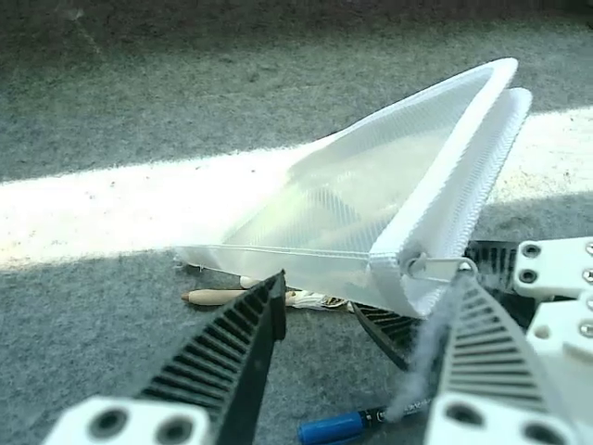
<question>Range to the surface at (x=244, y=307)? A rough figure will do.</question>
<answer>About 12 cm from the camera.</answer>
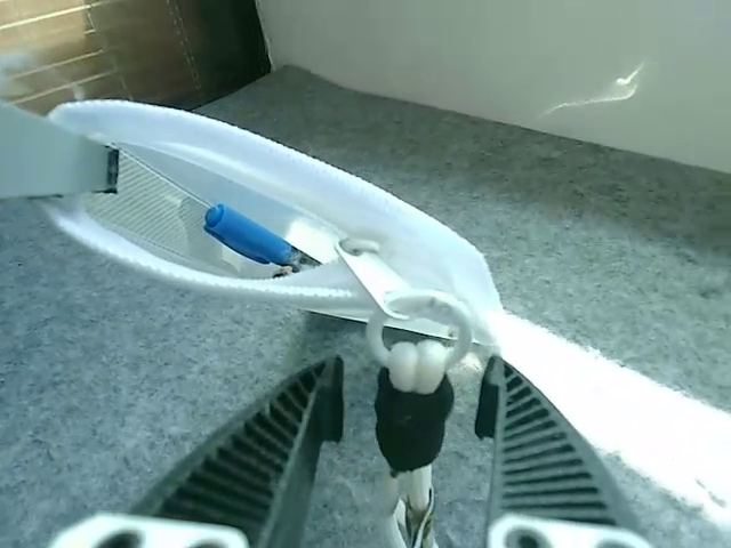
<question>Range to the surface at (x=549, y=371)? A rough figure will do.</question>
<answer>About 28 cm from the camera.</answer>
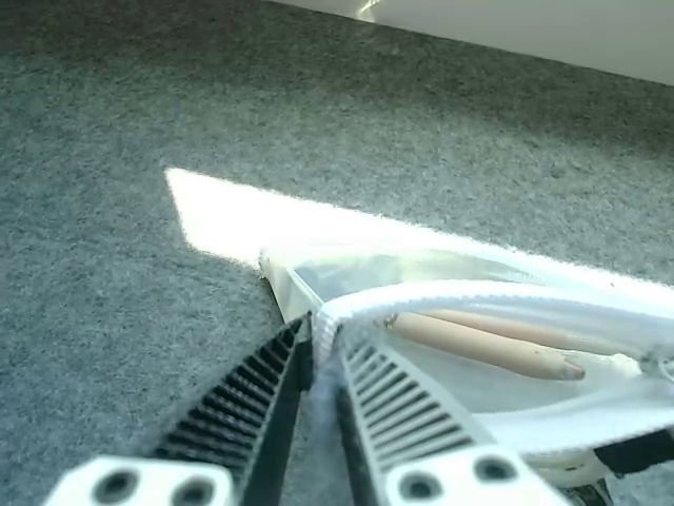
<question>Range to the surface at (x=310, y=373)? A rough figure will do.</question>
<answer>About 13 cm from the camera.</answer>
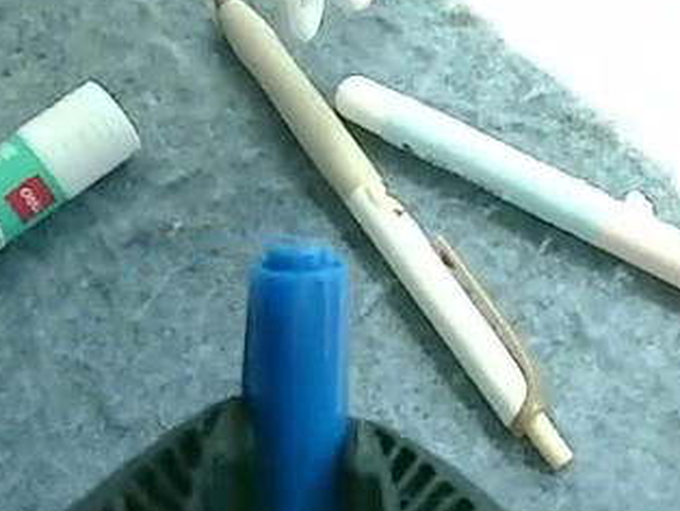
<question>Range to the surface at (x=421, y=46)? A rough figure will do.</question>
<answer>About 25 cm from the camera.</answer>
